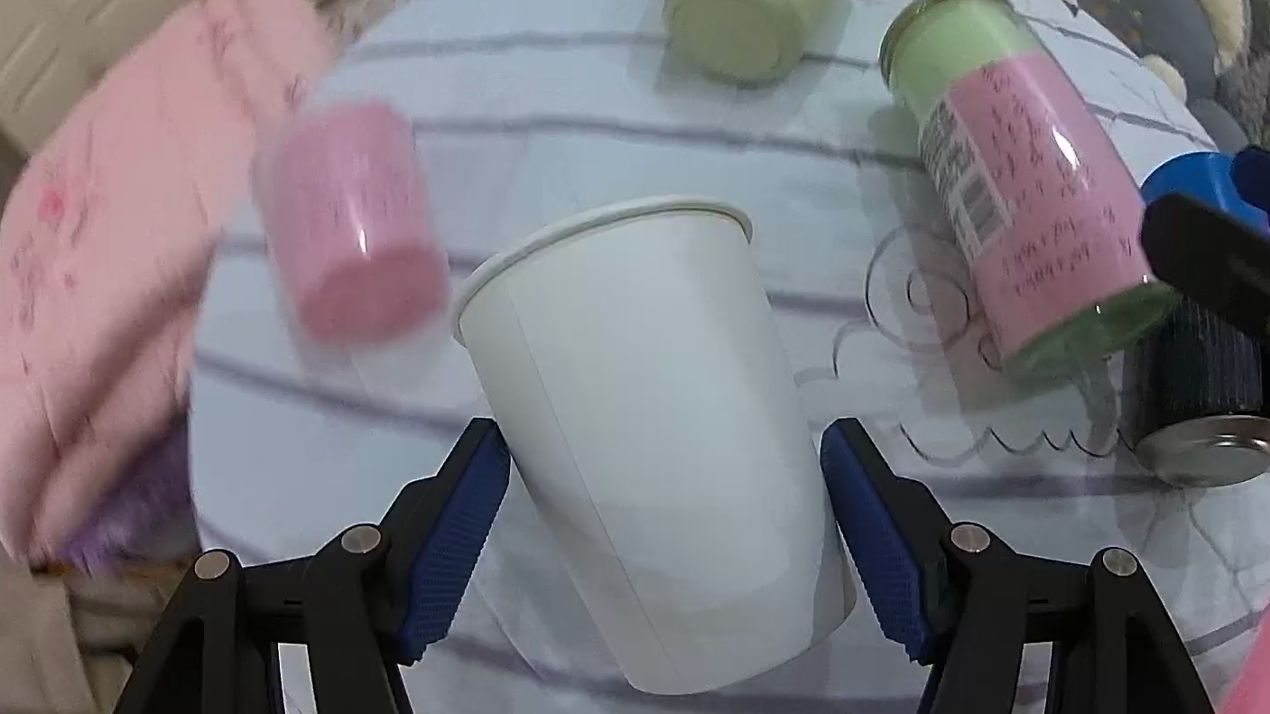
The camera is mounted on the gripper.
### Reading the image from its right edge, does the white paper cup at (625,350) come later than the pink cup at (339,187)?
no

### Would the white paper cup at (625,350) need a longer hook than the pink cup at (339,187) to pull it in to the camera?
no

### If the pink cup at (339,187) were picked up and set down right beside the white paper cup at (625,350), would it have moved mostly toward the camera or away from the camera?
toward the camera

### To separate the pink cup at (339,187) from the white paper cup at (625,350) by inserting the gripper between them, on which side of the pink cup at (339,187) does it enter in the image, left or right?
right

### If the photo is cropped starting at the lower edge, would the pink cup at (339,187) be removed before the white paper cup at (625,350)?
no

